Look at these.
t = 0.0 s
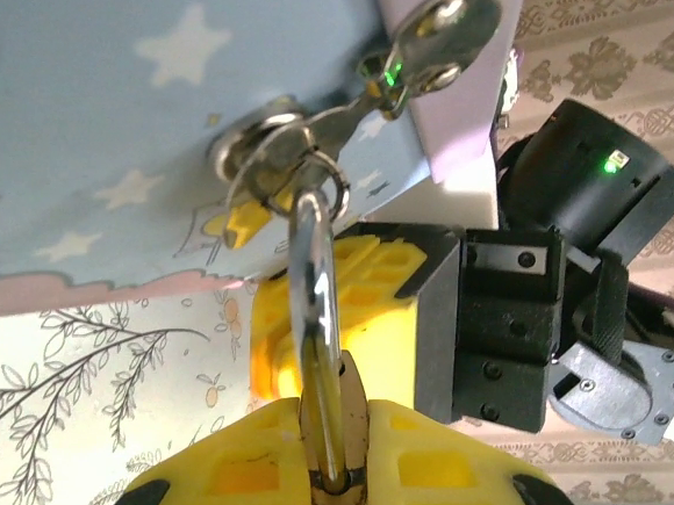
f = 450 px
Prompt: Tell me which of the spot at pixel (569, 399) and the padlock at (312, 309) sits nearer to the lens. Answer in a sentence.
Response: From the camera's viewpoint, the closer of the spot at pixel (569, 399) and the padlock at (312, 309) is the padlock at (312, 309).

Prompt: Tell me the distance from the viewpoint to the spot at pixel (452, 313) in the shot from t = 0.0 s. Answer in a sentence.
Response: The depth at the spot at pixel (452, 313) in the shot from t = 0.0 s is 147 millimetres.

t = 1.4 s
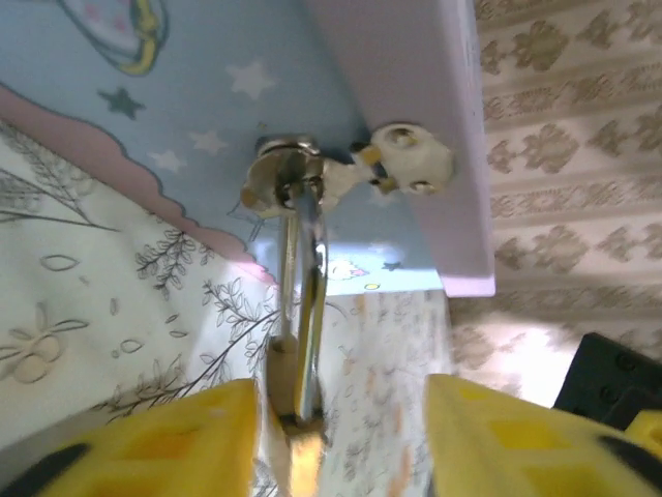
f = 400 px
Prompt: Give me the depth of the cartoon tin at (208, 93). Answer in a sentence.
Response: Seen from the camera, the cartoon tin at (208, 93) lies at a depth of 57 millimetres.

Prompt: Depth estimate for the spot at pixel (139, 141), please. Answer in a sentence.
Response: The camera sees the spot at pixel (139, 141) at a depth of 70 millimetres.

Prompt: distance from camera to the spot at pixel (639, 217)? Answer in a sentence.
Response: The spot at pixel (639, 217) sits 528 millimetres from the camera.

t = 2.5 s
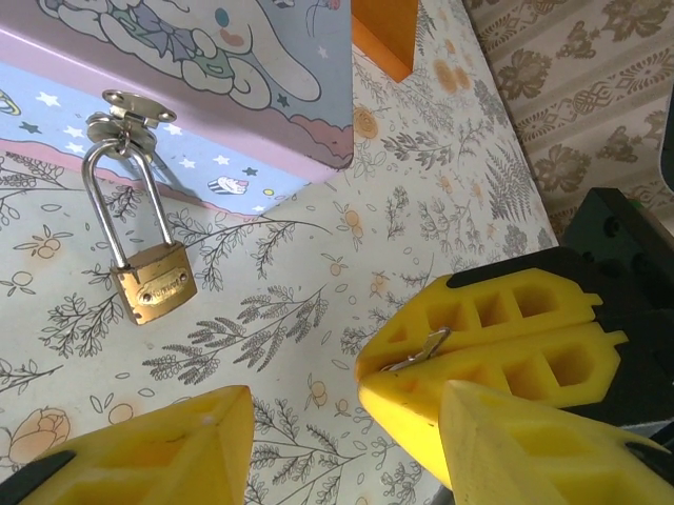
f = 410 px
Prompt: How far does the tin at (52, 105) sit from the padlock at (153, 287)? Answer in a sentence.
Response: The direct distance between the padlock at (153, 287) and the tin at (52, 105) works out to 73 millimetres.

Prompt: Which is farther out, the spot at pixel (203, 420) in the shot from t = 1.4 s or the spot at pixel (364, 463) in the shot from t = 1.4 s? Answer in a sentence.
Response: Of the spot at pixel (203, 420) in the shot from t = 1.4 s and the spot at pixel (364, 463) in the shot from t = 1.4 s, the camera is farther from the spot at pixel (364, 463) in the shot from t = 1.4 s.

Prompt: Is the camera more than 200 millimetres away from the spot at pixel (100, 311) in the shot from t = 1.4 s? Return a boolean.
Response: false

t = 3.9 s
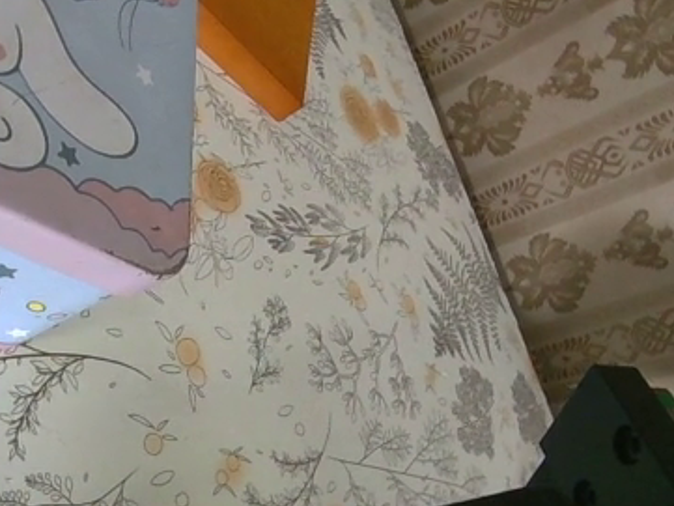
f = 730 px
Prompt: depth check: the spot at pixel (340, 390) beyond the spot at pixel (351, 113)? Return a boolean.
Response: false

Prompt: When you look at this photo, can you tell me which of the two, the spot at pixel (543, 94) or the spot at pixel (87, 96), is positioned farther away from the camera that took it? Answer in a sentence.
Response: Given the spot at pixel (543, 94) and the spot at pixel (87, 96), the farther one from the lens is the spot at pixel (543, 94).

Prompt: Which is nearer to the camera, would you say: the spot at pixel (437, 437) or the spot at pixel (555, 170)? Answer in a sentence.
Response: From the camera's viewpoint, the closer of the spot at pixel (437, 437) and the spot at pixel (555, 170) is the spot at pixel (437, 437).

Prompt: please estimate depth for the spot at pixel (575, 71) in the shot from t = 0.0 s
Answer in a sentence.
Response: The depth at the spot at pixel (575, 71) in the shot from t = 0.0 s is 530 millimetres.

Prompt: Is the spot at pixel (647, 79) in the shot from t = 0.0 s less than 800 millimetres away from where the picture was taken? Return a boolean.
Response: true

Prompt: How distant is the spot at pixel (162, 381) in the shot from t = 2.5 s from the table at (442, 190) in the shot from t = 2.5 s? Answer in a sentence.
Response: Measured in 3D, the distance from the table at (442, 190) in the shot from t = 2.5 s to the spot at pixel (162, 381) in the shot from t = 2.5 s is 287 millimetres.

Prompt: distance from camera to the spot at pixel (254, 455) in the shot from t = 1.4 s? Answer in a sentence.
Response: The camera is separated from the spot at pixel (254, 455) in the shot from t = 1.4 s by 93 millimetres.

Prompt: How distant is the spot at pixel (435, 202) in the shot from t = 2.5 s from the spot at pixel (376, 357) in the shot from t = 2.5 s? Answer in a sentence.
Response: Taking depth into account, the spot at pixel (376, 357) in the shot from t = 2.5 s and the spot at pixel (435, 202) in the shot from t = 2.5 s are 271 millimetres apart.

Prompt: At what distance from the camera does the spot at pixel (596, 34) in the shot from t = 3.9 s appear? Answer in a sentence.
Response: Measured from the camera, the spot at pixel (596, 34) in the shot from t = 3.9 s is 599 millimetres away.

